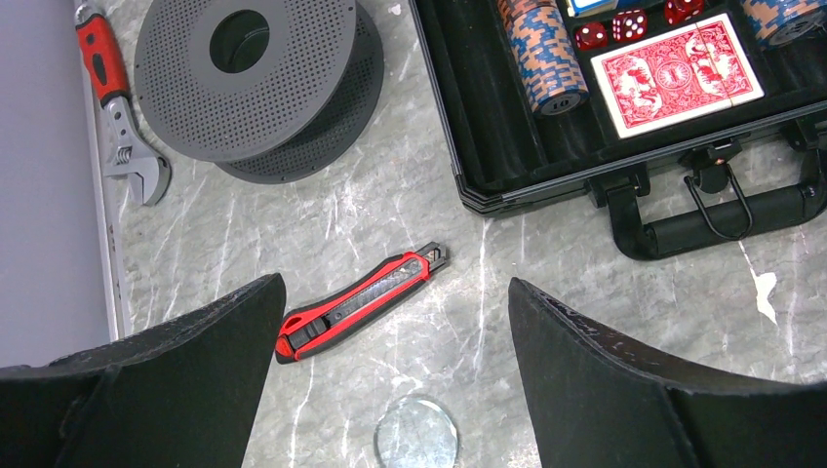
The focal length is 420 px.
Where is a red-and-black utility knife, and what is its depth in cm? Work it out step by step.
Position in the image: (317, 326)
Endpoints: (351, 286), (370, 322)
Span in the image = √((370 − 351)² + (322 − 286)²) = 41 px
True span ≈ 3.2 cm
Depth = focal length × true span / span in the image = 420 × 3.2 / 41 = 32.8 cm
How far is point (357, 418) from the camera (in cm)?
32.9
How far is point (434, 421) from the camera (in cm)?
31.2
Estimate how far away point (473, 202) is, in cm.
28.1
